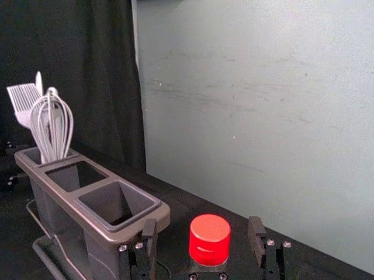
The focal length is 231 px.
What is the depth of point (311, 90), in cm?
56.8
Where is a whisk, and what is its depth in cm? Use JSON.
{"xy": [55, 131], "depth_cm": 28.0}
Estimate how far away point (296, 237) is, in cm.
70.3
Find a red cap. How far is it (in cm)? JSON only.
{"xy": [210, 233], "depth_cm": 16.0}
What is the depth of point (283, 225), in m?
0.716
